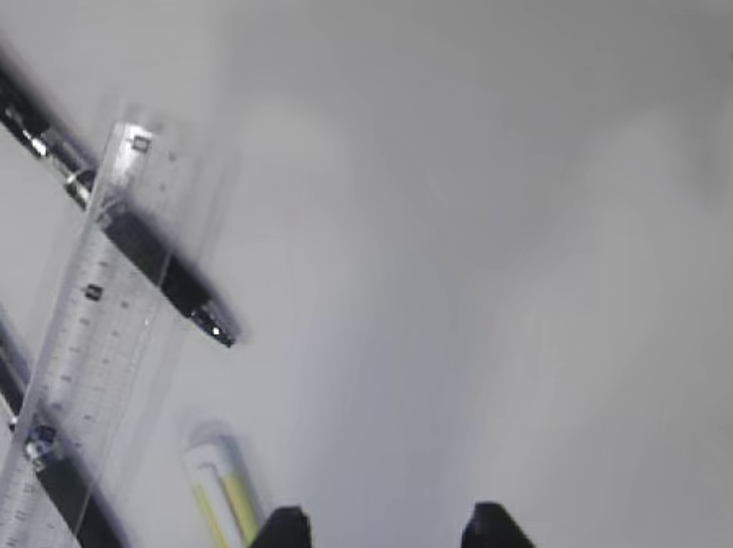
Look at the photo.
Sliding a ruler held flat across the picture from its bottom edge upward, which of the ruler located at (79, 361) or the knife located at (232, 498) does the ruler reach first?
the knife

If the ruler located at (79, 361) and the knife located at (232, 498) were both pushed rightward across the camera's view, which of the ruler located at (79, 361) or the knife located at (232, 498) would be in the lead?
the knife

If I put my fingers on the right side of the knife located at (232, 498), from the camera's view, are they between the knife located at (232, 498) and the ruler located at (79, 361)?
no

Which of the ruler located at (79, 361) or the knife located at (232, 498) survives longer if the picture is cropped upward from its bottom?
the ruler

